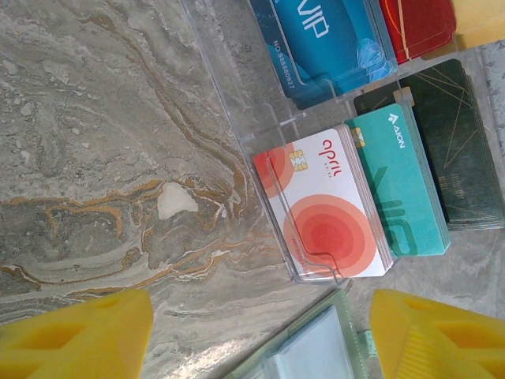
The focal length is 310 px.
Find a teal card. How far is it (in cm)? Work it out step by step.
Location: (387, 137)
Opposite edges: (376, 110), (426, 254)
Apparent size = √((426 - 376)² + (254 - 110)²) = 152 px
Real size ≈ 8.1 cm
Depth = focal length · real size / apparent size = 310 · 8.1 / 152 = 16.5 cm
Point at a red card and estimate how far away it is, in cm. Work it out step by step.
Location: (421, 27)
Opposite edges: (389, 32), (453, 13)
Apparent size = √((453 - 389)² + (32 - 13)²) = 67 px
Real size ≈ 3.0 cm
Depth = focal length · real size / apparent size = 310 · 3.0 / 67 = 13.9 cm
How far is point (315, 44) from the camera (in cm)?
15.3
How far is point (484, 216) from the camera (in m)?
0.160
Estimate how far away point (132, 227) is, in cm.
14.3
